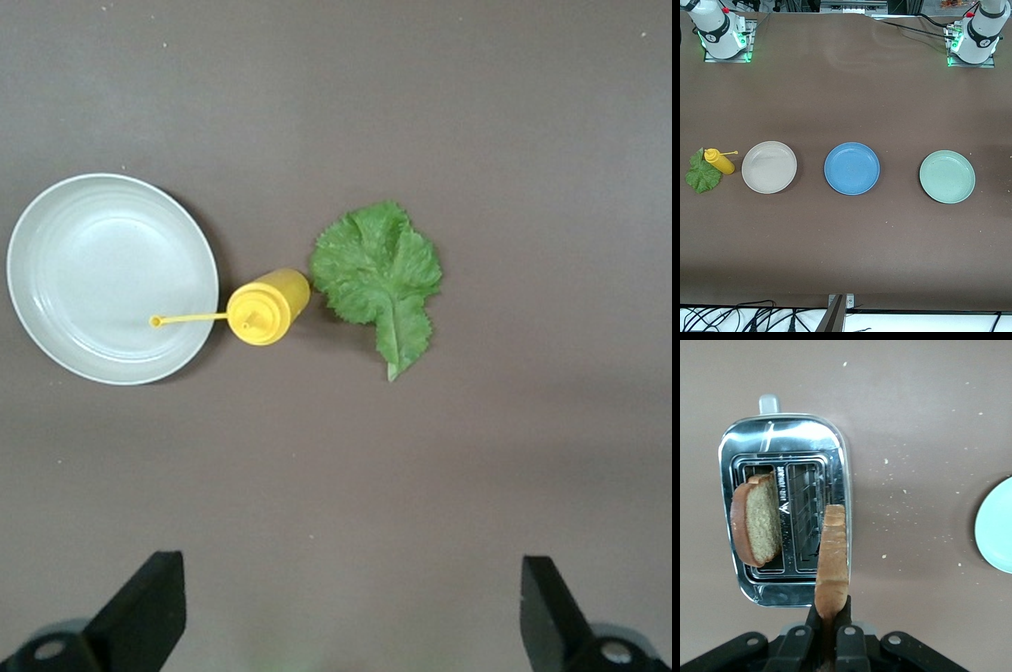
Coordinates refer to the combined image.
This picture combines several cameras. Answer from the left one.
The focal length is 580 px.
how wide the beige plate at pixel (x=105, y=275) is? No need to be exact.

198 mm, roughly.

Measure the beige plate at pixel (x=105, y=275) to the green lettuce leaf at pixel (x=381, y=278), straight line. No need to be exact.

About 269 mm.

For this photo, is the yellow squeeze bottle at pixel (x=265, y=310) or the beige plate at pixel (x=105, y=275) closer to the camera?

The yellow squeeze bottle is closest.

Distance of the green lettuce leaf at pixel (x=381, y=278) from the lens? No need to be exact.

Roughly 553 mm from the viewpoint.

